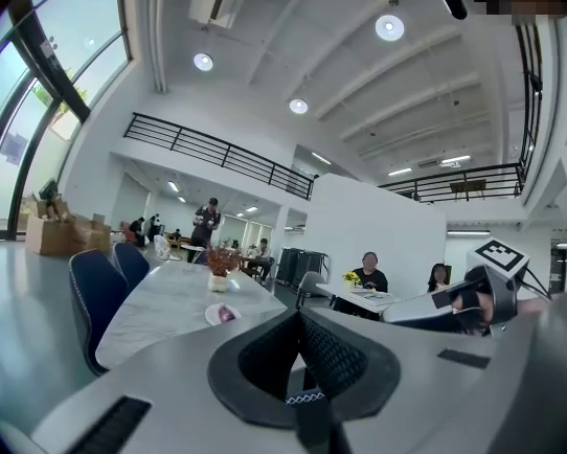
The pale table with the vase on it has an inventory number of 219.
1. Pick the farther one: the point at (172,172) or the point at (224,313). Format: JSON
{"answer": "point at (172,172)"}
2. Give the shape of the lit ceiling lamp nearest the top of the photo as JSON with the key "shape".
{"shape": "round"}
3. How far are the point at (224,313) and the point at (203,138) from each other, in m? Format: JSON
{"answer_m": 5.05}
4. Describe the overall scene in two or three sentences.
This is a wide, fisheye view of a bright, high-ceilinged indoor space with white walls, tall windows on the left and a railed upper level. A pale table with dark blue chairs stands in front, and several people are sitting or standing further back. Parts of a gripper fill the bottom of the view.
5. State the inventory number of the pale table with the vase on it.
219
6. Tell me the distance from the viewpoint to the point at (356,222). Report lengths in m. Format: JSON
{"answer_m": 3.40}
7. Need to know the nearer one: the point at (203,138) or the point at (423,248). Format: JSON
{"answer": "point at (423,248)"}
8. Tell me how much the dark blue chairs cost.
Can't tell from the photo.
